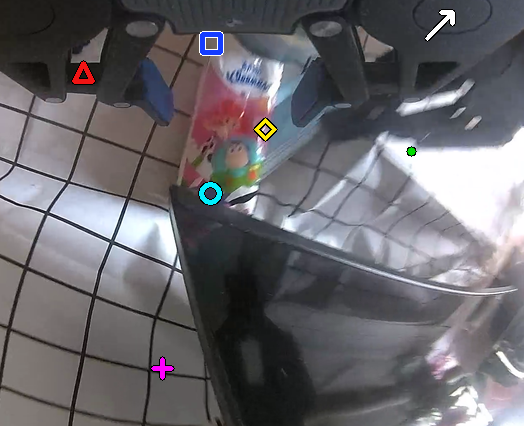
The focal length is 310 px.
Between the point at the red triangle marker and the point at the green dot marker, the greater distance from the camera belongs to the point at the green dot marker.
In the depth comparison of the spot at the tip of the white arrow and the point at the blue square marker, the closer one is the spot at the tip of the white arrow.
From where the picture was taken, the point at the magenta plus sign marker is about 7.1 inches away.
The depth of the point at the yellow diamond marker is 8.1 inches.
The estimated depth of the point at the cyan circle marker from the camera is 8.1 inches.
